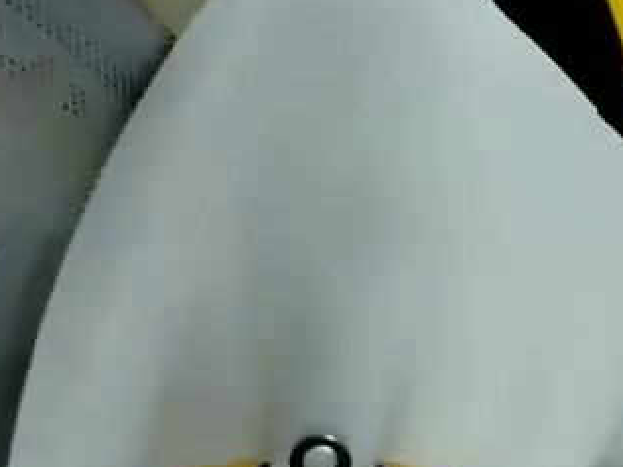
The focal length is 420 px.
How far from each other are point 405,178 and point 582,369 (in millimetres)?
95

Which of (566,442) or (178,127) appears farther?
(178,127)

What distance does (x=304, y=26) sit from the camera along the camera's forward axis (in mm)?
165

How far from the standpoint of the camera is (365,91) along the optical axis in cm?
15.4

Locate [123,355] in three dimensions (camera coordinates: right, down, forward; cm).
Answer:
(-6.4, 4.0, 12.7)

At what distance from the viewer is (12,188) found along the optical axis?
12.7 centimetres

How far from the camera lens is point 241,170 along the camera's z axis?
0.145 metres

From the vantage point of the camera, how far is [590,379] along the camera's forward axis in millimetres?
121

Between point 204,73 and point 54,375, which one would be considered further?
point 204,73

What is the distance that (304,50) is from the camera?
16.1 centimetres

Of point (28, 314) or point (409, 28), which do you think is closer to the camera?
point (28, 314)

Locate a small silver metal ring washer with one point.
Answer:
[322, 464]

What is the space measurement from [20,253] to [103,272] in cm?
3.9

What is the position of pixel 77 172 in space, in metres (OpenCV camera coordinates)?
(-0.092, -0.027, 0.148)

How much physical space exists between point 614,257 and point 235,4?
0.632 feet

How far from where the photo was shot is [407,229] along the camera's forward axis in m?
0.138

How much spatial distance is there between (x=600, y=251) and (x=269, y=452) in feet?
0.465

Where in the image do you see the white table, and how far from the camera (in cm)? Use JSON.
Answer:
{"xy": [448, 235], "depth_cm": 13.7}

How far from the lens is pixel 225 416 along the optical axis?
0.398 feet
